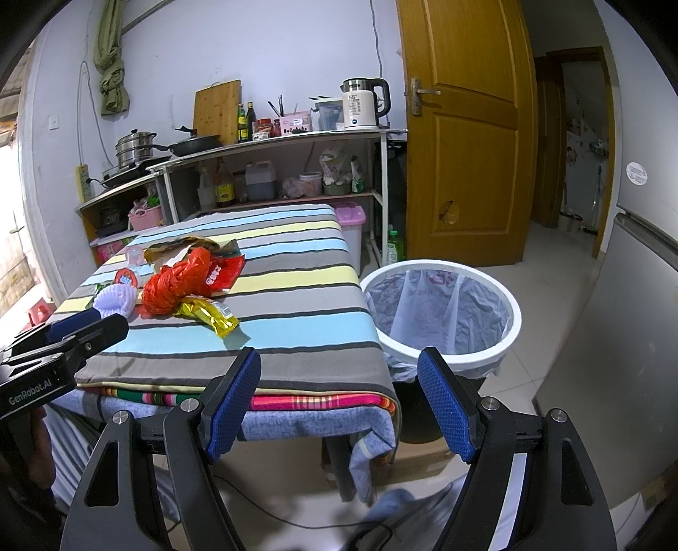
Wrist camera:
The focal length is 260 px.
Query: Of the spot at <240, 463> and the spot at <259, 329>, which has the smaller depth? Answer in a sentence.
Result: Out of the spot at <240, 463> and the spot at <259, 329>, closest to the camera is the spot at <259, 329>.
Query: Judging by depth only, is the spot at <266, 409> nearer to the viewer than the spot at <330, 95>? (yes/no)
Result: Yes.
Query: How far back from the lens is the spot at <532, 233>? Answer in a sentence.
Result: From the lens, the spot at <532, 233> is about 1.845 metres away.
Query: How far is the spot at <399, 71> from me, looking through this camera? Answer in a sentence.
Result: The distance from the camera to the spot at <399, 71> is 1.094 metres.
Query: Tell me the distance from the camera to the spot at <265, 176>. Answer in a sentence.
Result: Seen from the camera, the spot at <265, 176> lies at a depth of 1.251 metres.
Query: The spot at <265, 176> and the spot at <399, 71>: distance? Answer in a sentence.
Result: In the real scene, the spot at <265, 176> and the spot at <399, 71> are separated by 1.001 metres, point to point.
Query: What is the direct line distance between the spot at <330, 95> and the spot at <532, 233>? Answer in a sentence.
Result: distance from the spot at <330, 95> to the spot at <532, 233> is roughly 2.007 metres
Query: How distant is the spot at <259, 329> from the spot at <240, 463>? Answer in a sentence.
Result: The estimated distance from the spot at <259, 329> to the spot at <240, 463> is 0.544 metres.
